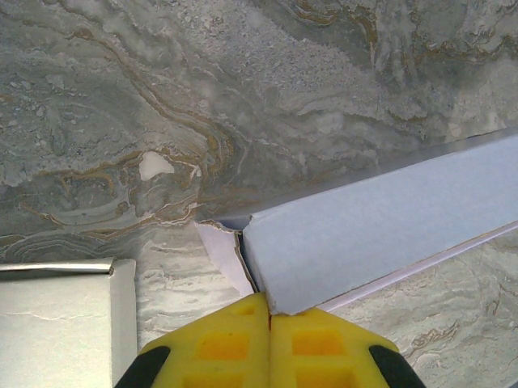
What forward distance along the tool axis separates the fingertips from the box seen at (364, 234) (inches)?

0.4 in

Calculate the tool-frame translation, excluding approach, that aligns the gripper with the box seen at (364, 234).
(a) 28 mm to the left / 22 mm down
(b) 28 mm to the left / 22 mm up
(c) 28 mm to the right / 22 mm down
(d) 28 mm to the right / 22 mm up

(d) 28 mm to the right / 22 mm up

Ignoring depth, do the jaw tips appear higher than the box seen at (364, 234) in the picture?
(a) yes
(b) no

(b) no

